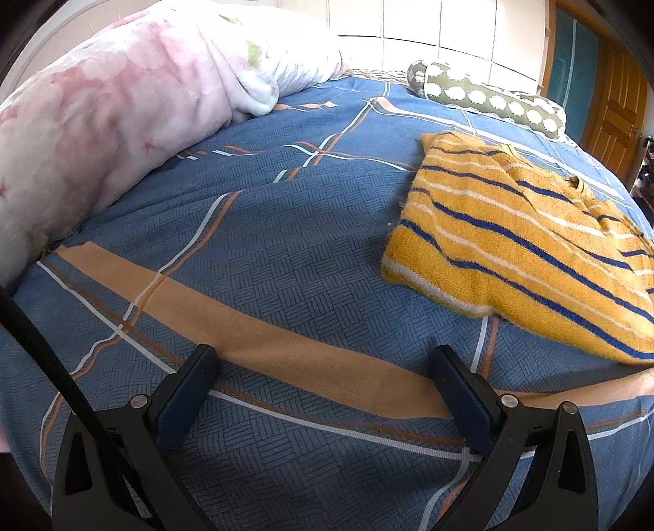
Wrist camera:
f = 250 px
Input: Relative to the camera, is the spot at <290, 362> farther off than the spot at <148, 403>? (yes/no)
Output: Yes.
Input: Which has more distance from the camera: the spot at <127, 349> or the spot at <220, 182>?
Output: In this photo, of the spot at <220, 182> and the spot at <127, 349>, the more distant one is the spot at <220, 182>.
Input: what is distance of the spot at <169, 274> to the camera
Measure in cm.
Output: The depth of the spot at <169, 274> is 13.1 cm.
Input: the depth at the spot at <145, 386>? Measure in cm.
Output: The camera sees the spot at <145, 386> at a depth of 8.5 cm.
